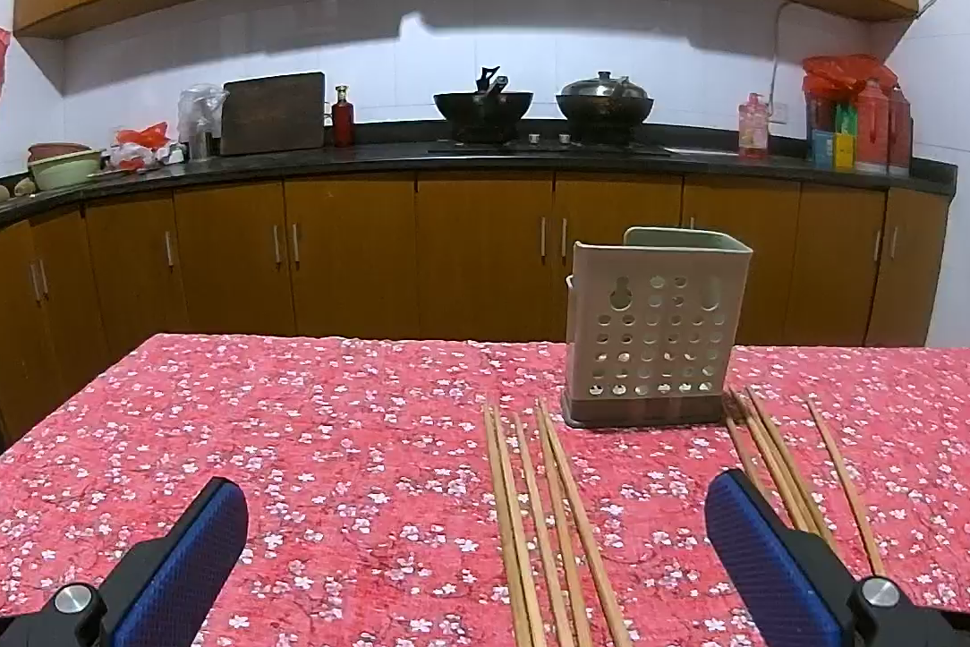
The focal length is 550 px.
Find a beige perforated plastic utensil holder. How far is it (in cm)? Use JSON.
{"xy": [655, 302], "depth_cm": 38.2}
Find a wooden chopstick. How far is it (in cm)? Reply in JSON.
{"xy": [575, 504], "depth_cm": 31.9}
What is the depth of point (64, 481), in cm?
31.0
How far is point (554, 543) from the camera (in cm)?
29.5
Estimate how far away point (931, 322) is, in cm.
161.4
